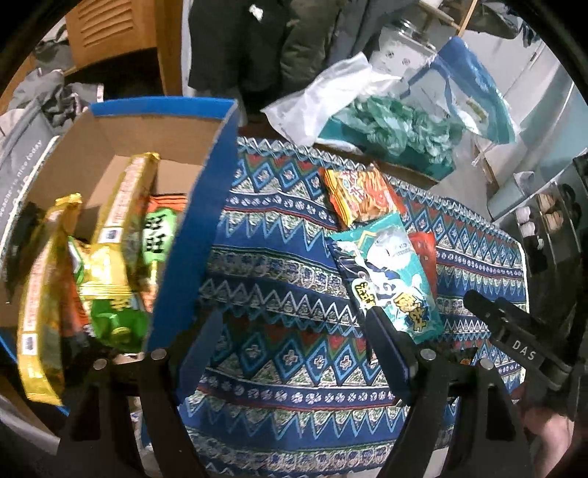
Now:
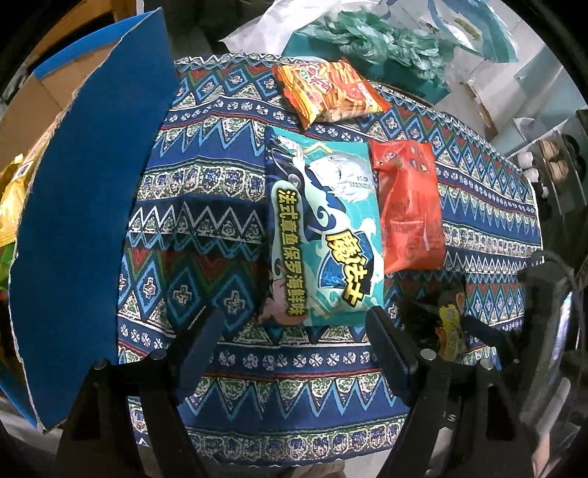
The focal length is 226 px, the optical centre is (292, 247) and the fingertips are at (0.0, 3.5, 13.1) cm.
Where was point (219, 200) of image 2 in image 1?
[283, 285]
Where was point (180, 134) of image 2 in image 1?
[244, 219]
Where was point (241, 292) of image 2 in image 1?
[295, 350]
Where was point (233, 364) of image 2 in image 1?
[284, 400]
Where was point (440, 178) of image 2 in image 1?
[438, 260]
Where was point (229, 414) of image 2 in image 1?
[277, 436]
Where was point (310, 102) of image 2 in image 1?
[349, 209]
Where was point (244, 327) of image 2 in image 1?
[295, 374]
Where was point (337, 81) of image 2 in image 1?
[370, 189]
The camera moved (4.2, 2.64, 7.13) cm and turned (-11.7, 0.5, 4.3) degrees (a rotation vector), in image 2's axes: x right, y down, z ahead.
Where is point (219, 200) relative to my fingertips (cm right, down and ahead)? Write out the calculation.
Match in image 1: (283, 285)
Lens distortion: too large to triangulate
Depth by eye ≈ 15.3 cm
Right of the camera ≈ -5.2 cm
Down from the camera ≈ -3.4 cm
Offset = (right, down, depth) − fingertips = (-5.2, -3.4, 15.3) − (0.0, 3.5, 13.1) = (-5.2, -6.9, 2.2) cm
Between the fingers? no
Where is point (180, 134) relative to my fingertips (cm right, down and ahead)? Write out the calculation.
Match in image 1: (244, 219)
Lens distortion: too large to triangulate
Depth by eye ≈ 17.3 cm
Right of the camera ≈ -10.4 cm
Down from the camera ≈ -10.6 cm
Offset = (right, down, depth) − fingertips = (-10.4, -10.6, 17.3) − (0.0, 3.5, 13.1) = (-10.4, -14.1, 4.2) cm
Between the fingers? no
